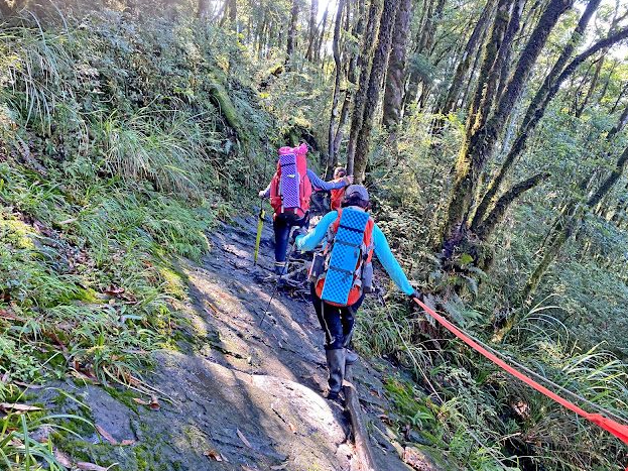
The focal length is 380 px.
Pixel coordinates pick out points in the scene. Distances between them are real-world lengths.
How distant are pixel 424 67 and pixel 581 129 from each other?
8647 mm

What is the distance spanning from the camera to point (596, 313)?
33.0 feet

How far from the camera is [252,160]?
11387 millimetres

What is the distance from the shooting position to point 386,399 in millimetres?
5111

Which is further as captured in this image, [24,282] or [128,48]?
[128,48]

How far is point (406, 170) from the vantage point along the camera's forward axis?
10.2 m

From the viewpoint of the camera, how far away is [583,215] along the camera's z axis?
32.2 ft

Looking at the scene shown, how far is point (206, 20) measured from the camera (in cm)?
1385

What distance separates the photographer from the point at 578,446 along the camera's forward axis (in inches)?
232

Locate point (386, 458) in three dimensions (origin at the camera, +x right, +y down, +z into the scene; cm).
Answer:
(71, 218, 370)

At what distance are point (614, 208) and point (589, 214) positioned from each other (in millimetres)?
9808

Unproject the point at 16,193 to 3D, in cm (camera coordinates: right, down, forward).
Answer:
(-290, -41, 373)

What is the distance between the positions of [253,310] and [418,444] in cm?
270

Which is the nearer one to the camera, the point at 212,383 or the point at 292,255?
the point at 212,383

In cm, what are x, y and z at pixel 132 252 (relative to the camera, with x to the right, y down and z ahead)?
(-210, 20, 442)

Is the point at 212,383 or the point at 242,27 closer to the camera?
the point at 212,383

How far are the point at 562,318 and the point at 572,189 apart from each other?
3470 millimetres

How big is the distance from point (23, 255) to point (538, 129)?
49.4 feet

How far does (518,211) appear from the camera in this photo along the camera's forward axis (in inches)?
429

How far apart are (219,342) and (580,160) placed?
1145 centimetres

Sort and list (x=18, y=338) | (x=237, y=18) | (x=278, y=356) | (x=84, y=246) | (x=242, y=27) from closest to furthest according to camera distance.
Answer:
(x=18, y=338) < (x=84, y=246) < (x=278, y=356) < (x=237, y=18) < (x=242, y=27)

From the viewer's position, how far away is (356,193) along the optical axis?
408 cm

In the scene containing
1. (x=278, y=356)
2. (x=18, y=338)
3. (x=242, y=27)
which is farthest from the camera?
(x=242, y=27)
